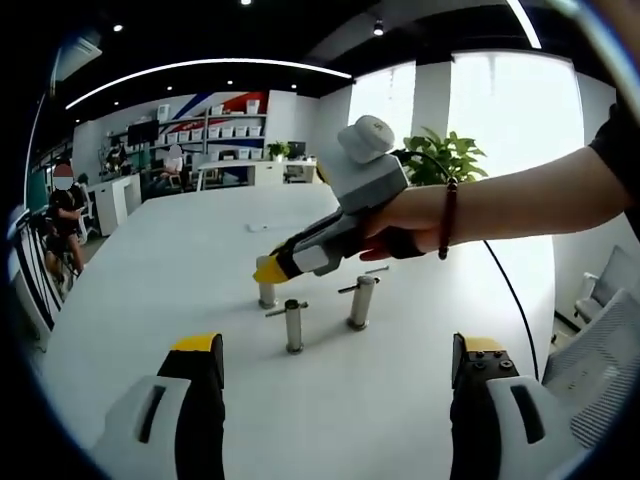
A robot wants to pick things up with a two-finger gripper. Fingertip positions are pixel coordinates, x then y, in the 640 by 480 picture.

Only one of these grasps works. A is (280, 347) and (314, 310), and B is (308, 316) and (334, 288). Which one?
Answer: A

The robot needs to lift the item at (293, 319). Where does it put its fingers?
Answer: [[281, 315], [311, 337]]

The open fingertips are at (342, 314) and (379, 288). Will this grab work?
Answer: Yes

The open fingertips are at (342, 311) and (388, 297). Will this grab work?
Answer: Yes

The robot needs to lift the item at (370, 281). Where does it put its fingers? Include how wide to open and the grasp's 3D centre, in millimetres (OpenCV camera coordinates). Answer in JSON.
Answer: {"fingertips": [[332, 307], [391, 295]], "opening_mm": 75, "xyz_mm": [35, 64, 226]}

